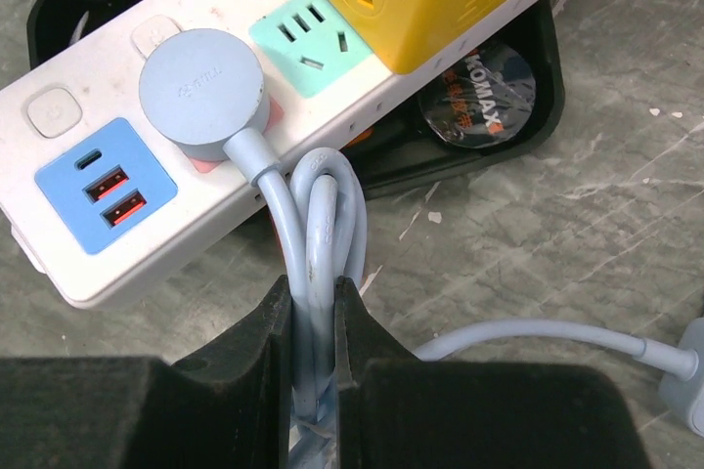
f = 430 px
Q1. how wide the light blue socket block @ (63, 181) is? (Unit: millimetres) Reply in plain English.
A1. The light blue socket block @ (63, 181) is roughly 33 mm across.

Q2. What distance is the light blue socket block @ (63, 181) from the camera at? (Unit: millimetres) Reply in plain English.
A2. The picture puts the light blue socket block @ (63, 181) at a depth of 128 mm.

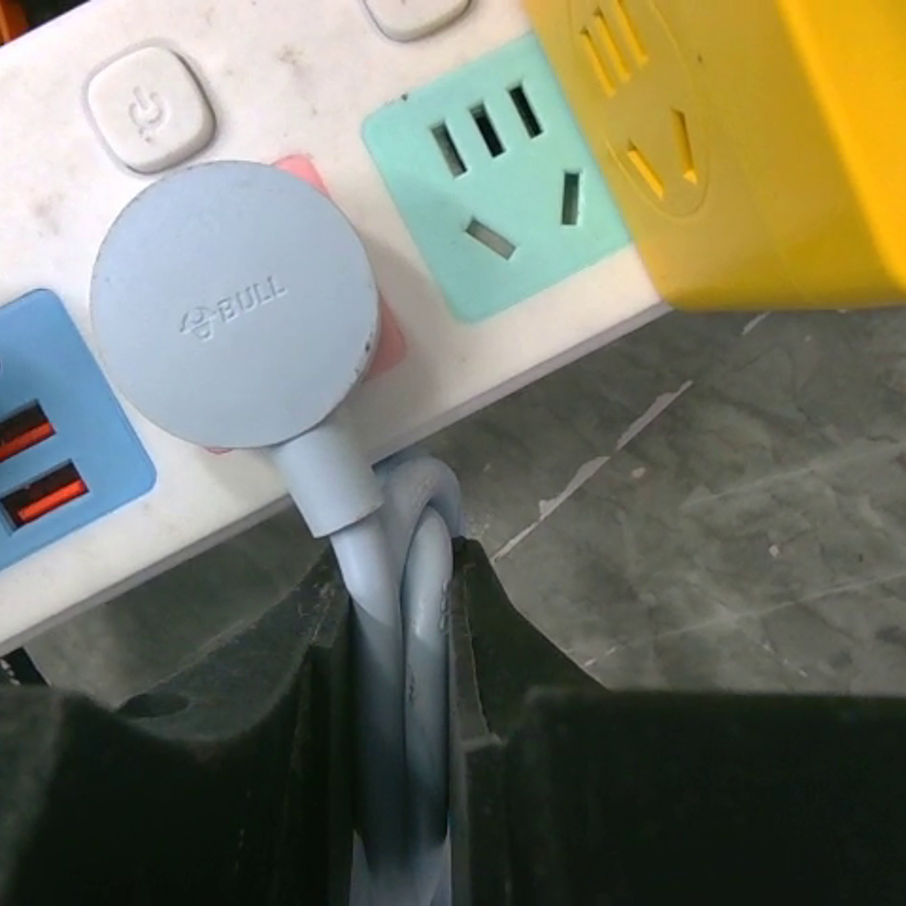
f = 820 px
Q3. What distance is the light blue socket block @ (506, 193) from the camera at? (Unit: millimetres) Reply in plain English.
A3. The picture puts the light blue socket block @ (506, 193) at a depth of 124 mm.

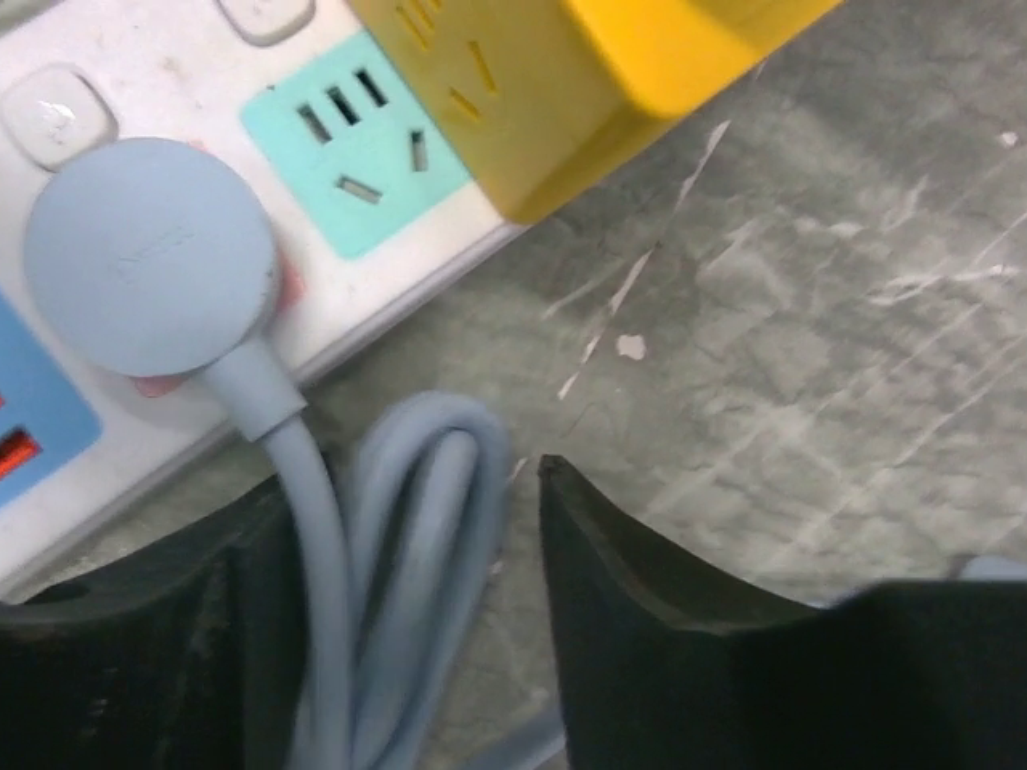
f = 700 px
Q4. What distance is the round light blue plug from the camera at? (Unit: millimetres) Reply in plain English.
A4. The picture puts the round light blue plug at a depth of 103 mm.

